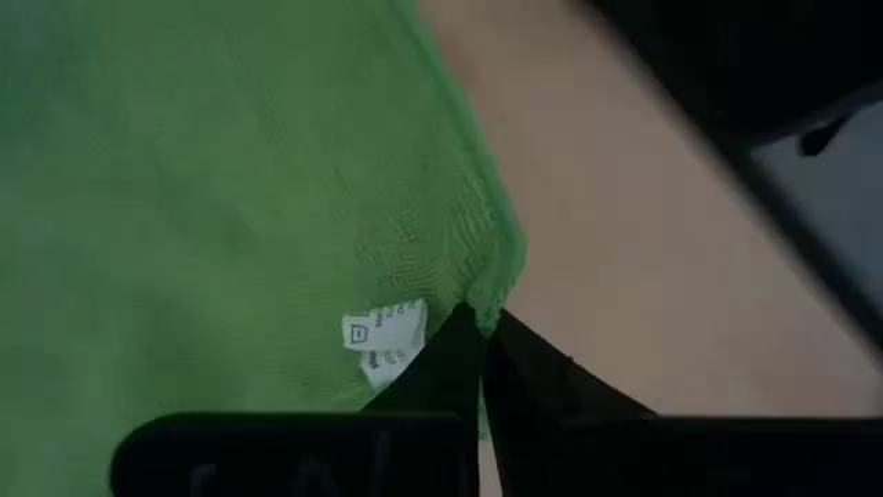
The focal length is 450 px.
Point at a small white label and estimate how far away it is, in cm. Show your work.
Location: (388, 329)
Opposite edges: (342, 325), (425, 325)
Size in the image = 425 - 342 = 83 px
Actual size ≈ 2.4 cm
Depth = focal length * actual size / size in the image = 450 * 2.4 / 83 = 13.0 cm
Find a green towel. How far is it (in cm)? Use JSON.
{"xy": [253, 192], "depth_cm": 13.0}
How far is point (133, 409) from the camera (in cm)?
12.5
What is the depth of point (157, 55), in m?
0.128
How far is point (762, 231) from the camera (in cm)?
18.7
